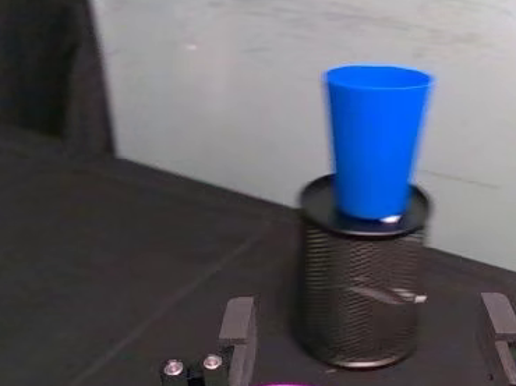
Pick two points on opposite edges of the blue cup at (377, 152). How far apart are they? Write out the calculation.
Real size ≈ 9.5 cm
Edge pixels: (377, 66), (377, 218)
Apparent size = 218 − 66 = 152 px
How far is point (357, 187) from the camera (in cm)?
31.7
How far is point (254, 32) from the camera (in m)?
0.833
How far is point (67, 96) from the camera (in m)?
0.974
